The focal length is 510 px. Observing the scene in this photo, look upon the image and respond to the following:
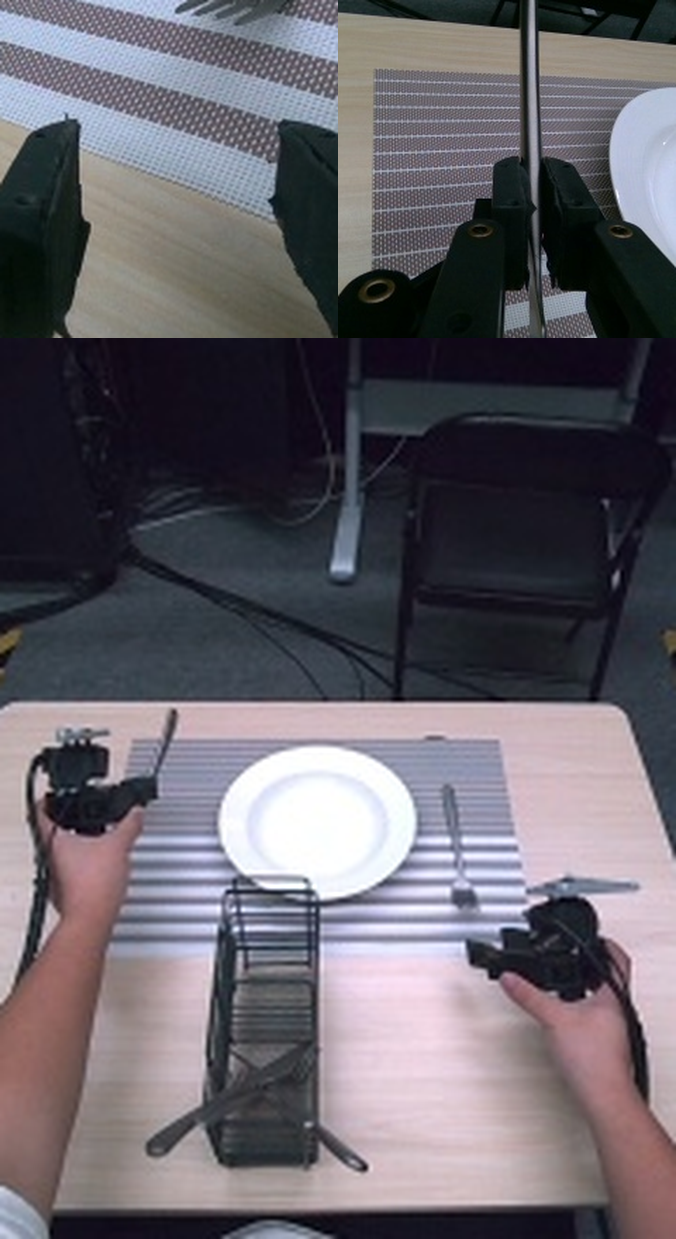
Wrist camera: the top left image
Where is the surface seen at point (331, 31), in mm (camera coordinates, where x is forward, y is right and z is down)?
(145, 46, -39)

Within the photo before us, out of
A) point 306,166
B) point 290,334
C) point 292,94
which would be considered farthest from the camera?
point 292,94

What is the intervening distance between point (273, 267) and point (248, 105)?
4.4cm

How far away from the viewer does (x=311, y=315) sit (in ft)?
0.39

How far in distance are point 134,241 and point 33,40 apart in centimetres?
7.8

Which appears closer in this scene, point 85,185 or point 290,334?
point 290,334

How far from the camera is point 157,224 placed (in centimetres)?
13.4

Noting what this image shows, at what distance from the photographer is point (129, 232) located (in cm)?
13.5

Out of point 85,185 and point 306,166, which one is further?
point 85,185

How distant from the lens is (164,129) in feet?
0.47

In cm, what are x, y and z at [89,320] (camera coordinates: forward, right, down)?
(12.8, -2.0, 3.7)

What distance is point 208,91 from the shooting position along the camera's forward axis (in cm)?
14.5

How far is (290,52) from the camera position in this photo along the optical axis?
145mm

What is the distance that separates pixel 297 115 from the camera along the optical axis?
0.14 m

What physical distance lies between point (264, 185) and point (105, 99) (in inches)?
2.10

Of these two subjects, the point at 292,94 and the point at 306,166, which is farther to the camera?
the point at 292,94

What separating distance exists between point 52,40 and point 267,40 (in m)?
0.07

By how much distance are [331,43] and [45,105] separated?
0.09m

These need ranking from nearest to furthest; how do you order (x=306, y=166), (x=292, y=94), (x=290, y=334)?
(x=306, y=166) → (x=290, y=334) → (x=292, y=94)

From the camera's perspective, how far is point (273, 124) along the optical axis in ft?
0.45

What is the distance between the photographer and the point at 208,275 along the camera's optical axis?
0.13 meters

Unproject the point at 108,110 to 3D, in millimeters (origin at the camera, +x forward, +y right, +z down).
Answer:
(150, -18, -18)

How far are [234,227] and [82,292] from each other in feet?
0.14
